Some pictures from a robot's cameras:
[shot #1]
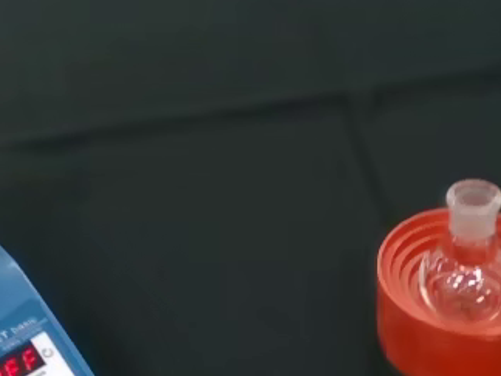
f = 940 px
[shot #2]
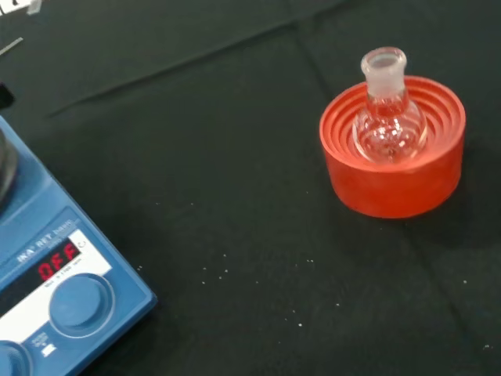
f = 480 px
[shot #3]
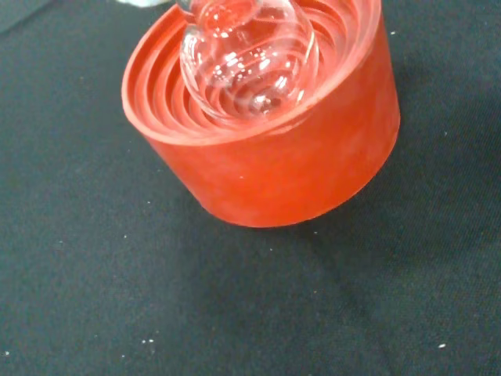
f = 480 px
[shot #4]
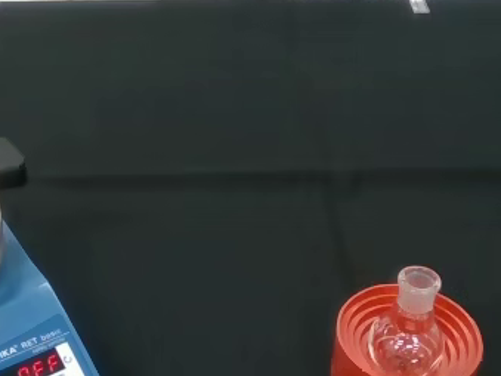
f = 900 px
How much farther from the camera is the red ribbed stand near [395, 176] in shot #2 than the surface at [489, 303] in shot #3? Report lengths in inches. 6.5 in.
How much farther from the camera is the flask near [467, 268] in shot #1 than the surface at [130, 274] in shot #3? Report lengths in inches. 12.2 in.
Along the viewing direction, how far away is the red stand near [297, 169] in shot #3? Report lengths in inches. 6.0 in.
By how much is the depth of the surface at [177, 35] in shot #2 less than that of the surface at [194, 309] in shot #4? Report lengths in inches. 4.2 in.
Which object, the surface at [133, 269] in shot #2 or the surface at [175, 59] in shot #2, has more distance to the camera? The surface at [175, 59] in shot #2.
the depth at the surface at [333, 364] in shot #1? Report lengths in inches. 20.7 in.
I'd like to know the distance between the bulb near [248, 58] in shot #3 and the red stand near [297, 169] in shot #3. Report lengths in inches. 1.6 in.
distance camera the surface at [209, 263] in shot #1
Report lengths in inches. 23.2 in.
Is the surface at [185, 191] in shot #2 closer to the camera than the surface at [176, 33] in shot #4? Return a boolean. True
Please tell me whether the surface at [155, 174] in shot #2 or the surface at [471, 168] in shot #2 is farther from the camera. The surface at [155, 174] in shot #2.
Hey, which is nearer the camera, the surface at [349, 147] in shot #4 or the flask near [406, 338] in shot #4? The flask near [406, 338] in shot #4.
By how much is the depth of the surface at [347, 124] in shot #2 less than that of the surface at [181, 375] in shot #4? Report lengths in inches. 11.0 in.
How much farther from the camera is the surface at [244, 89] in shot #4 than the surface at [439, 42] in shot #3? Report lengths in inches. 28.2 in.
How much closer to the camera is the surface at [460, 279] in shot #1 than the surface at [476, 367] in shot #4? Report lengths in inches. 3.4 in.
